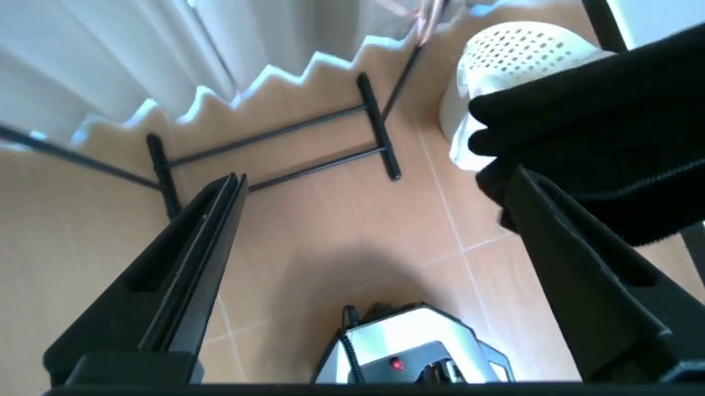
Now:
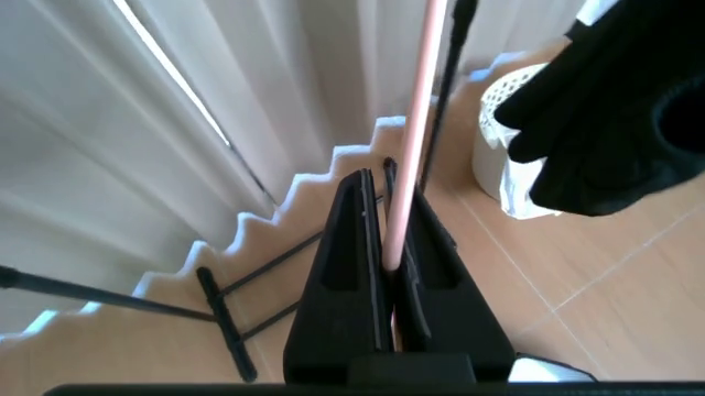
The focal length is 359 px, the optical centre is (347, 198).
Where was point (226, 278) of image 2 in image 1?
[175, 149]
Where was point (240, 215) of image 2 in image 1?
[200, 88]
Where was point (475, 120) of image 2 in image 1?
[456, 60]
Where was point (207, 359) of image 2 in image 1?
[145, 220]
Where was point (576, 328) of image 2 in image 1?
[475, 269]
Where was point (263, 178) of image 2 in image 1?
[229, 62]
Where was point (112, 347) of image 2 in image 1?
[49, 188]
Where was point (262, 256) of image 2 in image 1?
[215, 138]
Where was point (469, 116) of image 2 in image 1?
[455, 52]
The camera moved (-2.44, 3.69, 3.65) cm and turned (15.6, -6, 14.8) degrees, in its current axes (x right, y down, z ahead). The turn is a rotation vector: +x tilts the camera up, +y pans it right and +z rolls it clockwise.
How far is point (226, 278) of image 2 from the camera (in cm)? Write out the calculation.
Match in image 1: (175, 149)
Lens distortion: small
Without the rotation = (175, 149) rotated by (-15.6, 6, -14.8) degrees = (223, 286)
Parallax in y = 286 - 278 = 8 px, too small to triangulate
Depth ≈ 120.3 cm
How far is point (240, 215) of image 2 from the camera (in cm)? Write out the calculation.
Match in image 1: (200, 88)
Lens distortion: small
Without the rotation = (200, 88) rotated by (-15.6, 6, -14.8) degrees = (236, 223)
Parallax in y = 223 - 215 = 8 px, too small to triangulate
Depth ≈ 127.7 cm
